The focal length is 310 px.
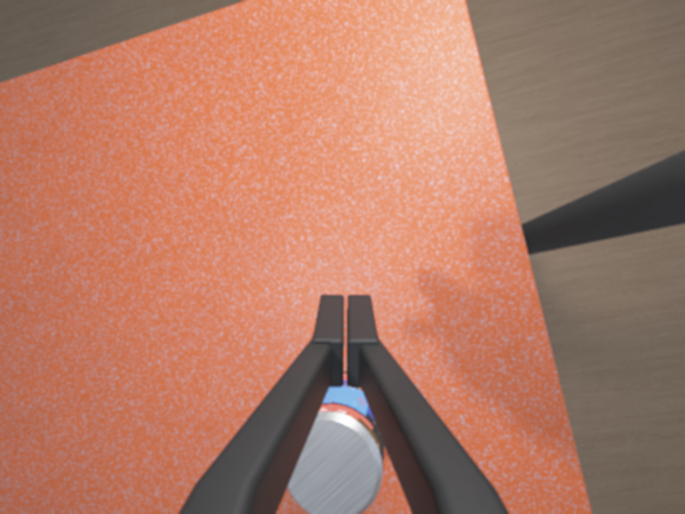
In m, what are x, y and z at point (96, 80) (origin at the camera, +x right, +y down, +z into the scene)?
(-0.325, -0.233, 0.412)

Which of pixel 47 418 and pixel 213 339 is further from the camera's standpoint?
pixel 47 418

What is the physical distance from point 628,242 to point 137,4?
2179 mm

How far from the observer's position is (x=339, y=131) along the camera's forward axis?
352 mm

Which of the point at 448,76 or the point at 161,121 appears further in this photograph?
the point at 161,121

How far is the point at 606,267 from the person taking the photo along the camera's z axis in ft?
3.319

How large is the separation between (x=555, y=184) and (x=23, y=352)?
1360 millimetres

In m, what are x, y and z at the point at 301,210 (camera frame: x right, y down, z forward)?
(-0.046, -0.052, 0.351)

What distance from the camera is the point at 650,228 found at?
17.59 inches

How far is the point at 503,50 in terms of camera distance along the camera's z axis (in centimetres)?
112.0

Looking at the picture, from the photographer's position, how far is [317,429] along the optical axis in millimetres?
221

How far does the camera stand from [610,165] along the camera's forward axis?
3.391ft

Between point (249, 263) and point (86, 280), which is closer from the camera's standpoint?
point (249, 263)

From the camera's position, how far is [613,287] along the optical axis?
1004 mm

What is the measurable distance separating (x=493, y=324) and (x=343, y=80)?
310 mm

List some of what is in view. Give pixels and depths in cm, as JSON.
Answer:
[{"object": "can", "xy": [340, 457], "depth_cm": 21.7}]

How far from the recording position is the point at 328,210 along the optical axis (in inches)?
13.63

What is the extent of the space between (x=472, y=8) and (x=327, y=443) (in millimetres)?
1487
